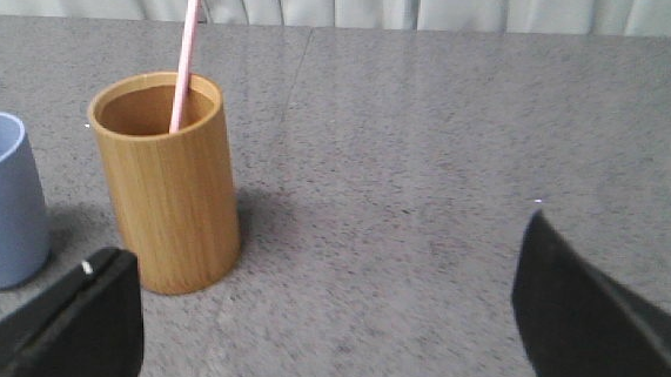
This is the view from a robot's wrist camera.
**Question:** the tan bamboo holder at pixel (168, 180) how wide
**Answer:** 3.1 inches

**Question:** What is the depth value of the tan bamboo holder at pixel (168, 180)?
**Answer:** 13.6 inches

